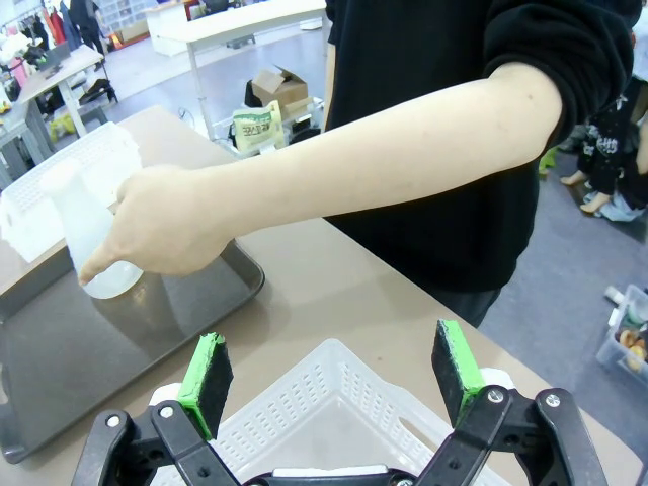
**Question:** What's the camera depth reading for pixel (144, 367)?
**Answer:** 1.1 ft

**Question:** depth from camera for pixel (300, 416)
**Answer:** 1.0 ft

**Question:** What's the distance from my viewpoint to pixel (240, 289)?
**Answer:** 1.4 ft

**Question:** Distance of pixel (260, 138) from camera < 10 ft?
**Answer:** yes

**Question:** Tell me the distance from the camera to pixel (86, 124).
**Answer:** 7.4 ft

**Question:** For the log: distance between pixel (144, 367) and pixel (547, 227)?
**Answer:** 6.2 ft

**Question:** how far apart pixel (300, 416) and pixel (240, 289)
**Answer:** 0.6 ft

